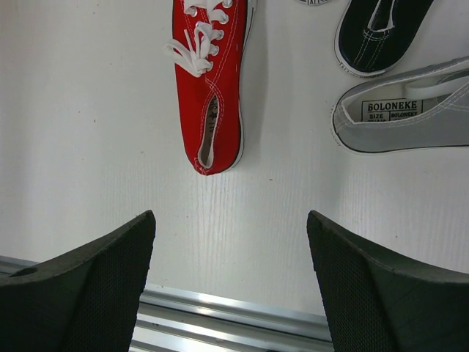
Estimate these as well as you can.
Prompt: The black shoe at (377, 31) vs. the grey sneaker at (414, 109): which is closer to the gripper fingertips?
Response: the black shoe

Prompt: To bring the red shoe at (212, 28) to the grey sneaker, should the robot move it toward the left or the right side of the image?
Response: right

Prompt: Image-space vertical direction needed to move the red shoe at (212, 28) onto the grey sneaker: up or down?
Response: down

